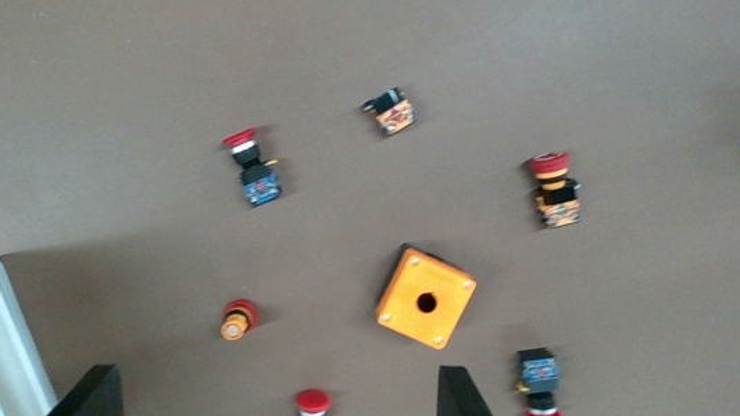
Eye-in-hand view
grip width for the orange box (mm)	79
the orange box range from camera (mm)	541
